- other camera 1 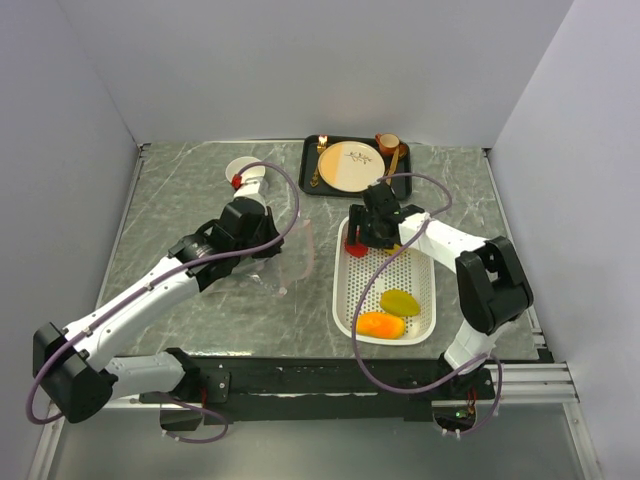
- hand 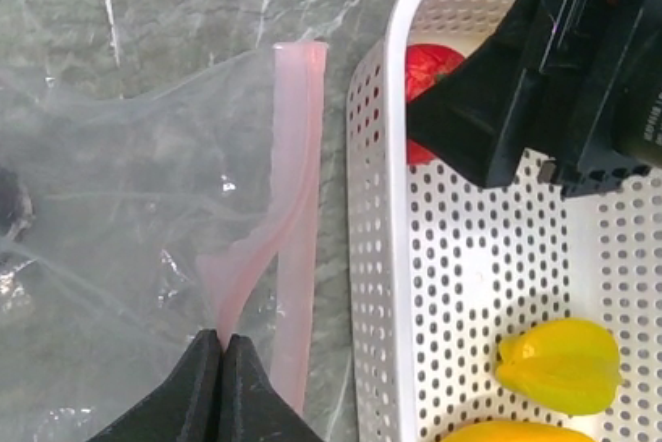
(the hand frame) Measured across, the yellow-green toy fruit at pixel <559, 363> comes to 8.1 cm.
